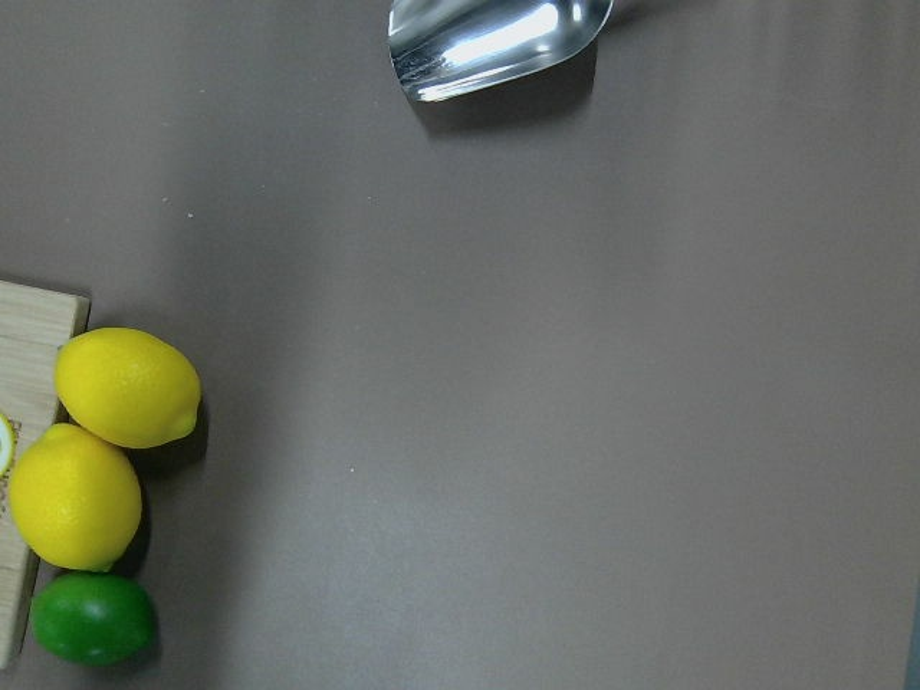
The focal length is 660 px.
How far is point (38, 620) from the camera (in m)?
0.390
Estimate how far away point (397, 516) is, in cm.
44.0
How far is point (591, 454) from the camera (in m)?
0.445
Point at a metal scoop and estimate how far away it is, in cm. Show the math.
Pixel: (452, 46)
Edge pixels: (390, 50), (581, 50)
Size in pixels = 581 - 390 = 191 px
Actual size ~ 12.3 cm
Distance = focal length * actual size / size in pixels = 660 * 12.3 / 191 = 42.5 cm
